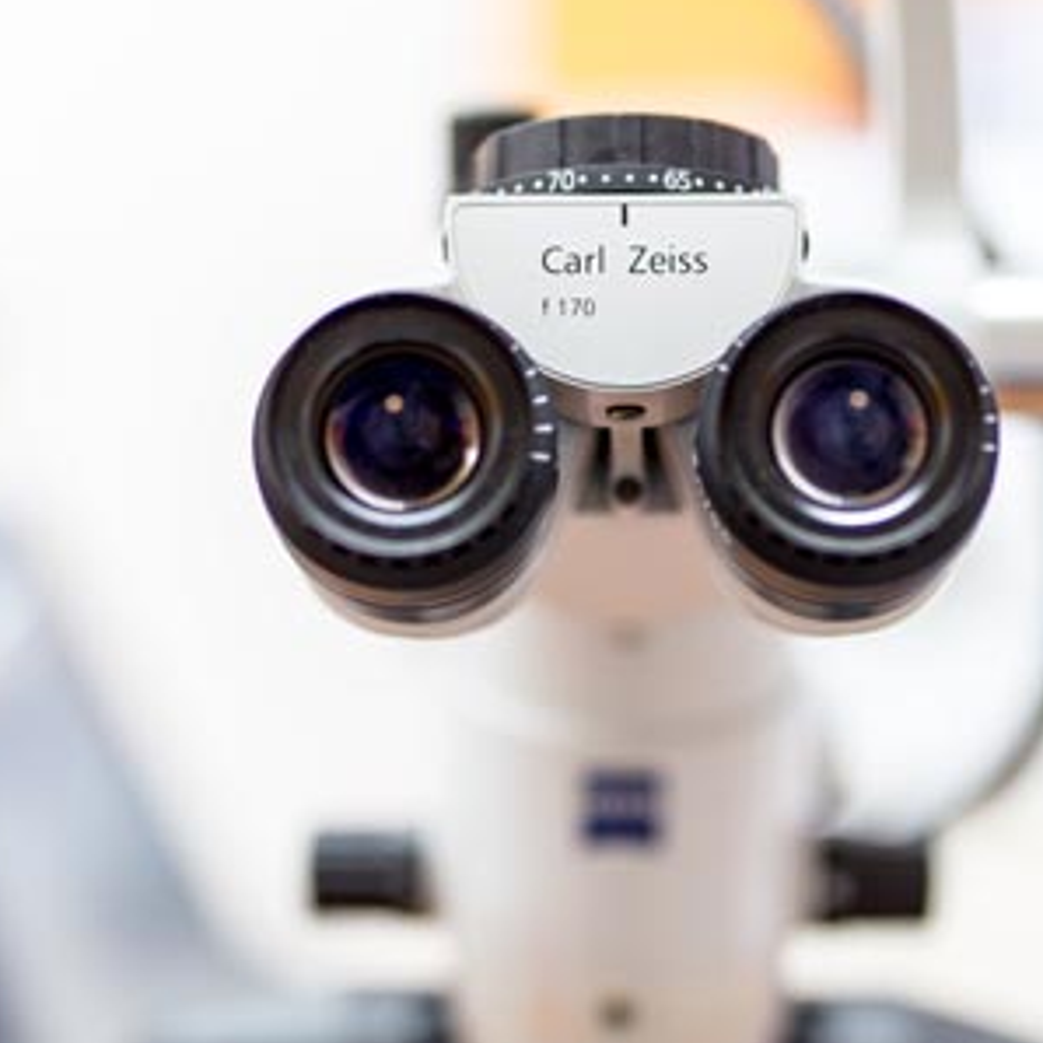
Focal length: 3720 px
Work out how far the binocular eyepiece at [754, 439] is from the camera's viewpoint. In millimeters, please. 589
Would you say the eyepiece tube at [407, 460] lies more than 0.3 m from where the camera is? Yes.
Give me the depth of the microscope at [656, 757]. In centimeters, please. 72
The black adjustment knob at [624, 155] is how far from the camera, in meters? 0.61
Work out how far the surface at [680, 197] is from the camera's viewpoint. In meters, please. 0.60
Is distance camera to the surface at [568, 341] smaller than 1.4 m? Yes.
